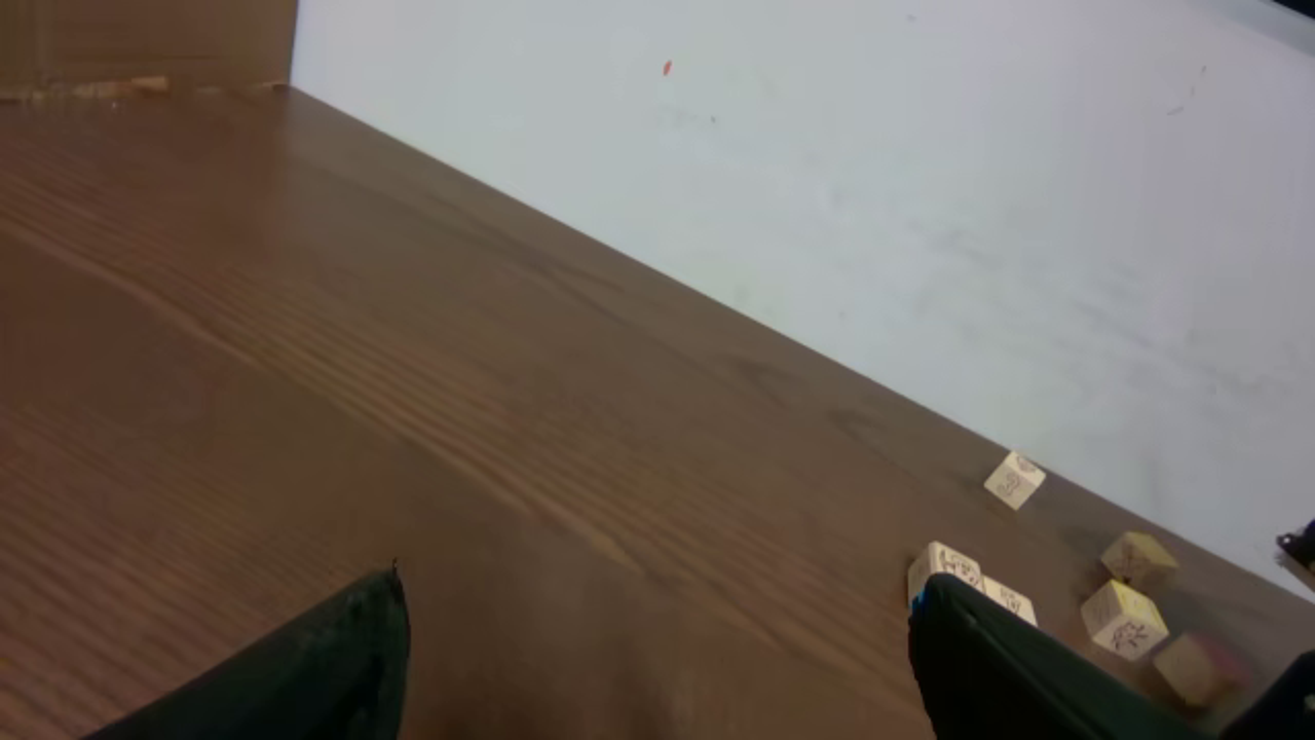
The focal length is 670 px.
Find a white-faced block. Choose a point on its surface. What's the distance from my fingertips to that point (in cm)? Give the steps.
Where the fingertips would meet: at (655, 608), depth: about 9.5 cm
White-faced block: at (1120, 615), depth: about 40.9 cm
Ahead = object depth - fingertip depth = 40.9 - 9.5 = 31.4 cm
Right of the fingertips: about 28.5 cm
Down from the fingertips: about 11.7 cm
Total distance = sqrt(ahead^2 + right^2 + down^2) = sqrt(31.4^2 + 28.5^2 + 11.7^2) = 44.0 cm
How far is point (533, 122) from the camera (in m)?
0.605
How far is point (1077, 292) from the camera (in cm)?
53.7
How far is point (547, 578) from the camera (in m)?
0.304
